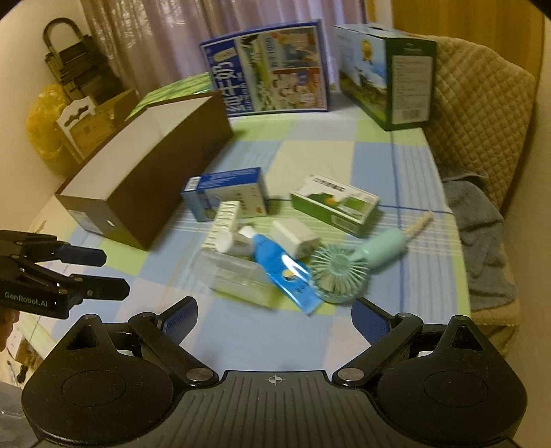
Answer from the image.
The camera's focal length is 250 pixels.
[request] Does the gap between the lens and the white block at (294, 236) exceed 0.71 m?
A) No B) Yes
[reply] A
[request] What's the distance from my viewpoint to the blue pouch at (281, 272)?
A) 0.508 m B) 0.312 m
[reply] B
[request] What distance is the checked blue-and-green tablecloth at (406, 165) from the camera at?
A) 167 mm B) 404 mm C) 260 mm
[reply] B
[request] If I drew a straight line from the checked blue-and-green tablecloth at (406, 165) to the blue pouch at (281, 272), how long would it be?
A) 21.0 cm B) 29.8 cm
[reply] B
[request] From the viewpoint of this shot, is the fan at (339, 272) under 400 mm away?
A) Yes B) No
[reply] A
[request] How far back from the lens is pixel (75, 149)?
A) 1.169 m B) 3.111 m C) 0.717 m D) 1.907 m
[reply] A
